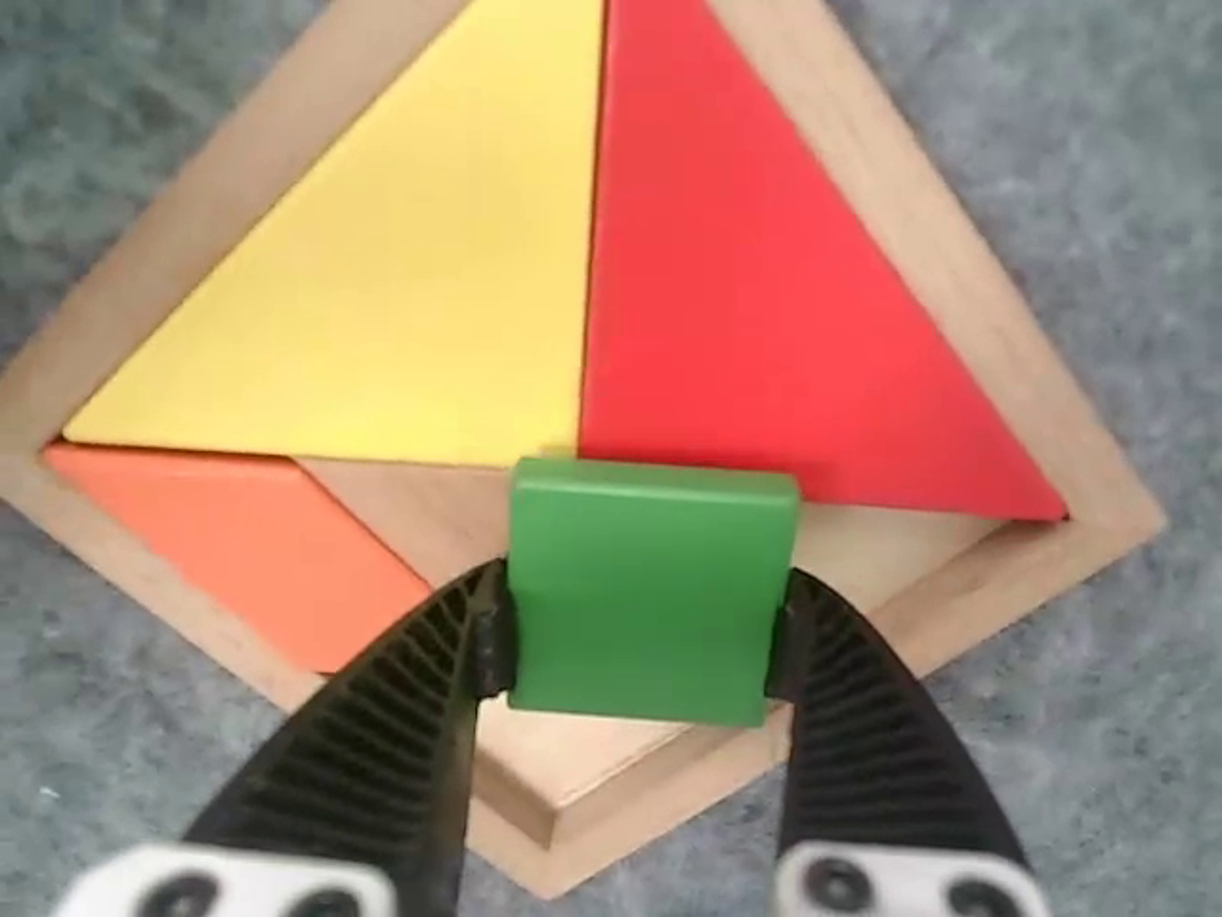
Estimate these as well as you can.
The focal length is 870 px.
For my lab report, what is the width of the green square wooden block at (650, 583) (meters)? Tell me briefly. Around 0.040 m, I'd say.
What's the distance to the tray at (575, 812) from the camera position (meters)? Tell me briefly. Roughly 0.159 m.
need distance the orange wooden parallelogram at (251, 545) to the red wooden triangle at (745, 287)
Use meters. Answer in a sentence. They're about 0.086 m apart.
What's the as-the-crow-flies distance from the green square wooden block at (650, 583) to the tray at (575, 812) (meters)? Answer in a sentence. My estimate is 0.058 m.
